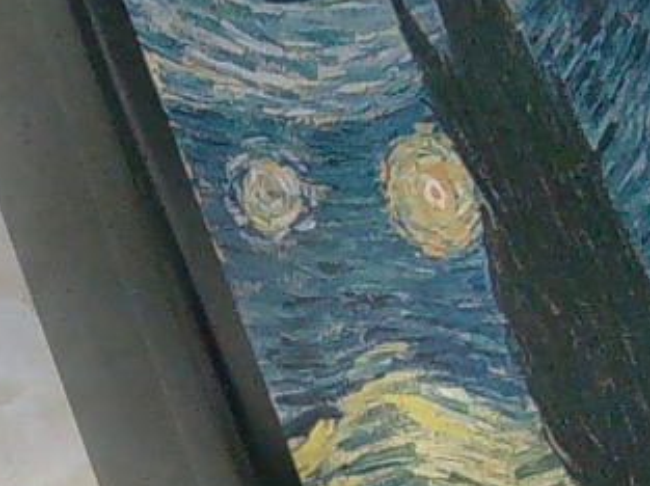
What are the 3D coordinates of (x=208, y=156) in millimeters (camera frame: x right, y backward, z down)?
(-13, -89, -9)

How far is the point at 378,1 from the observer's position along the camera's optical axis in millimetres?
105

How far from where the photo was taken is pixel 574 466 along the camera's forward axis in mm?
99

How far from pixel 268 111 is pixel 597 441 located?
5.6 cm

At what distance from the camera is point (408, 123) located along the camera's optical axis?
102mm

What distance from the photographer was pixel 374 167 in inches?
3.86

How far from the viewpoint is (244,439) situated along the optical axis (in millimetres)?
82

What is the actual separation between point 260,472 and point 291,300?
0.061 ft

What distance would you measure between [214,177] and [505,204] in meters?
0.038

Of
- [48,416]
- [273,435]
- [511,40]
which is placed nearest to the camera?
[273,435]

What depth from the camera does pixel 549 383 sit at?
3.97 inches

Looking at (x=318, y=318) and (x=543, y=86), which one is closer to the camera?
(x=318, y=318)

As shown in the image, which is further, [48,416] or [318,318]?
[48,416]

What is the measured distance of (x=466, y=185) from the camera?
10.3 cm

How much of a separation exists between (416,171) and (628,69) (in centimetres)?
3.9

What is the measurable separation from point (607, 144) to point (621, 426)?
37 mm

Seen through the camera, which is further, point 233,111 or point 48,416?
point 48,416

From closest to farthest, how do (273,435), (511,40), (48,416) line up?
1. (273,435)
2. (511,40)
3. (48,416)

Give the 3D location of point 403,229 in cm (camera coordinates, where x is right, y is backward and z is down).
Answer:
(0.9, -9.7, -0.1)

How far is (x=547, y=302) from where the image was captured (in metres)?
0.104

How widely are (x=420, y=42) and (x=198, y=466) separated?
0.190ft

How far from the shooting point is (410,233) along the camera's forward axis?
0.098 m

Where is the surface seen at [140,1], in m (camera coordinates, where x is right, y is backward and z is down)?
(-0.020, -0.090, -0.026)
